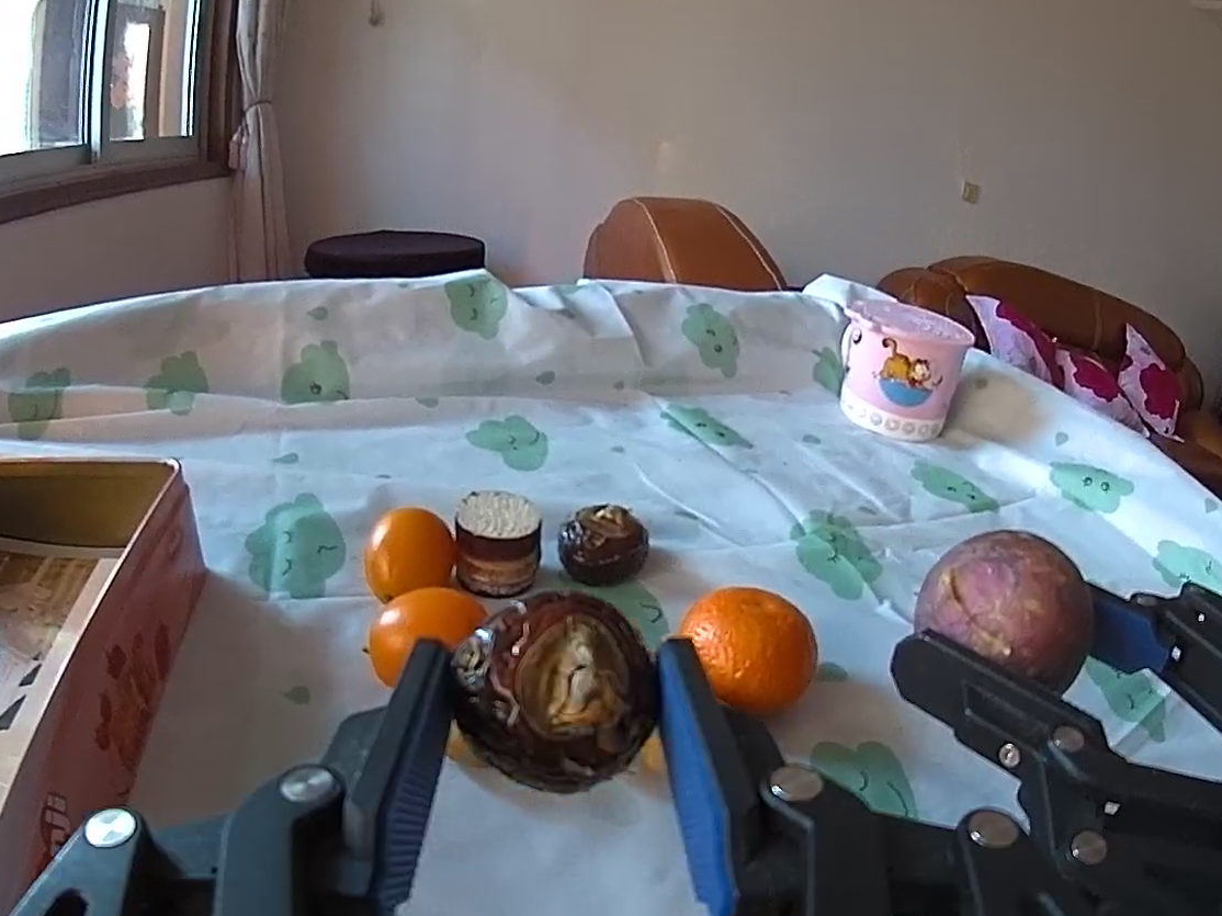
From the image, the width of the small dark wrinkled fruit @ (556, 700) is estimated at 3 centimetres.
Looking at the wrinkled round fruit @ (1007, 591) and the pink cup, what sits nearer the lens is the wrinkled round fruit.
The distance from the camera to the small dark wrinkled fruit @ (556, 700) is 10 centimetres.
